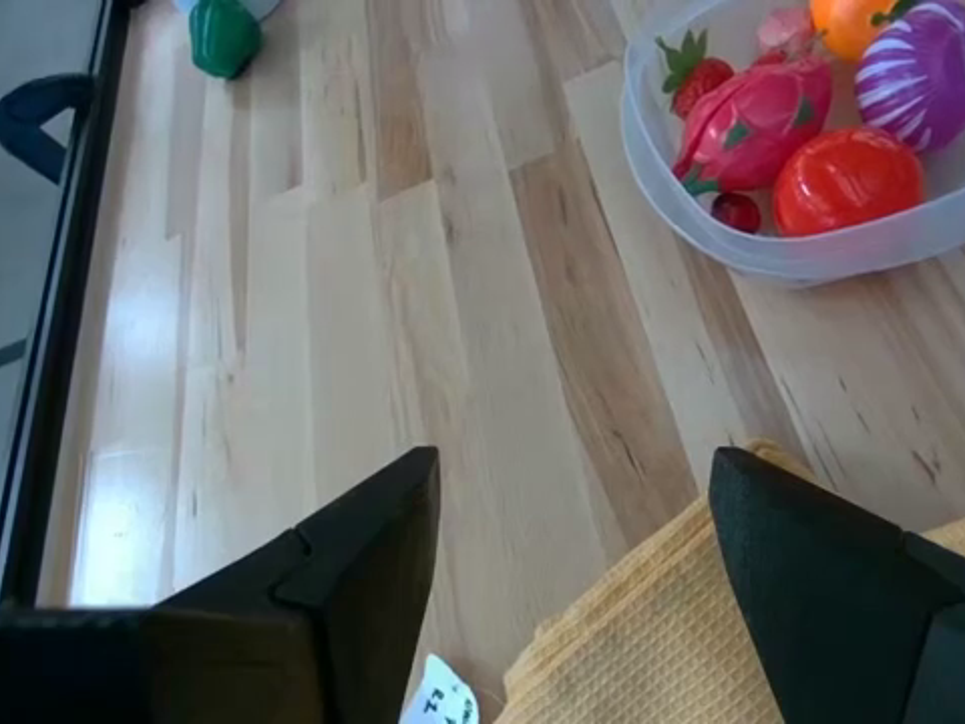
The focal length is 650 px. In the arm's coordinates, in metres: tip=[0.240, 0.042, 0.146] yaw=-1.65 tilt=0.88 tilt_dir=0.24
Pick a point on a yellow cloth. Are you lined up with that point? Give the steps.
Yellow cloth: pixel (642, 656)
Where the gripper would land if it went straight down: (695, 587)
Gap right in the image ~ -0.021 m
Gap up in the image ~ -0.020 m
Image right, in the arm's axes = (cos(yaw), sin(yaw)) = (cos(-1.65), sin(-1.65)) = (-0.079, -0.997)
Image up, in the arm's axes = (-sin(yaw), cos(yaw)) = (0.997, -0.079)
Move = gap right * image right + gap up * image up = -0.021 * (-0.079, -0.997) + (-0.020) * (0.997, -0.079) = (-0.018, 0.023) m
Target = tip + move = (0.240, 0.042) + (-0.018, 0.023) = (0.222, 0.065) m
Distance to move = sqrt((-0.018)**2 + 0.023**2) = 0.029 m
Lined up (within 0.02 m)? 0.029 >= 0.02, so no
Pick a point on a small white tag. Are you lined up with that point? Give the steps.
Small white tag: pixel (451, 694)
Where the gripper would land if it went straight down: (695, 587)
Gap right in the image ~ -0.108 m
Gap up in the image ~ -0.031 m
Image right, in the arm's axes = (cos(yaw), sin(yaw)) = (cos(-1.65), sin(-1.65)) = (-0.079, -0.997)
Image up, in the arm's axes = (-sin(yaw), cos(yaw)) = (0.997, -0.079)
Move = gap right * image right + gap up * image up = -0.108 * (-0.079, -0.997) + (-0.031) * (0.997, -0.079) = (-0.022, 0.110) m
Target = tip + move = (0.240, 0.042) + (-0.022, 0.110) = (0.218, 0.152) m
Distance to move = sqrt((-0.022)**2 + 0.110**2) = 0.112 m
Lined up (within 0.02 m)? 0.112 >= 0.02, so no
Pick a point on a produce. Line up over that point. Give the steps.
Produce: pixel (929, 71)
Where the gripper would land if it went straight down: (695, 587)
Gap right in the image ~ 0.112 m
Gap up in the image ~ 0.181 m
Image right, in the arm's axes = (cos(yaw), sin(yaw)) = (cos(-1.65), sin(-1.65)) = (-0.079, -0.997)
Image up, in the arm's axes = (-sin(yaw), cos(yaw)) = (0.997, -0.079)
Move = gap right * image right + gap up * image up = 0.112 * (-0.079, -0.997) + 0.181 * (0.997, -0.079) = (0.172, -0.126) m
Target = tip + move = (0.240, 0.042) + (0.172, -0.126) = (0.412, -0.084) m
Distance to move = sqrt(0.172**2 + (-0.126)**2) = 0.213 m
Lined up before the move (within 0.02 m)? 0.213 >= 0.02, so no
